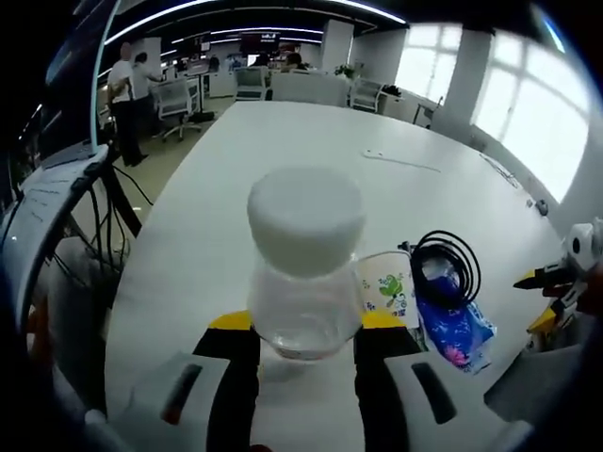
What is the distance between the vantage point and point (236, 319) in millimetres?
91

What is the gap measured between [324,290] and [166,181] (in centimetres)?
202.0

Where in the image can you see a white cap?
[305, 268]

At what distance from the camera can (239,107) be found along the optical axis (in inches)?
28.76

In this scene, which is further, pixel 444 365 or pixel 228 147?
pixel 228 147

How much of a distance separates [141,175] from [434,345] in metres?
2.480

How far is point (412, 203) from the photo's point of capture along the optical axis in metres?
0.365

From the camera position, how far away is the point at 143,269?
19.2cm

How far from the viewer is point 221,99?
151.34 inches

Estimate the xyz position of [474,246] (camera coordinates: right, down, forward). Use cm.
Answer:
(34.6, 4.4, 30.3)

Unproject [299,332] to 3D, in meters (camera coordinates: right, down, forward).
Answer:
(-0.004, 0.045, 0.074)

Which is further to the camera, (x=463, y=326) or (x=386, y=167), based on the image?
(x=386, y=167)

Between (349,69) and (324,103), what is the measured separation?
2.620m

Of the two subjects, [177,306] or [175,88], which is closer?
[177,306]

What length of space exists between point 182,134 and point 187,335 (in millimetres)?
2903

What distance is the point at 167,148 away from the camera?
1976 mm

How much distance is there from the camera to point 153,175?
1.556 metres

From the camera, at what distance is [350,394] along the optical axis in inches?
5.39
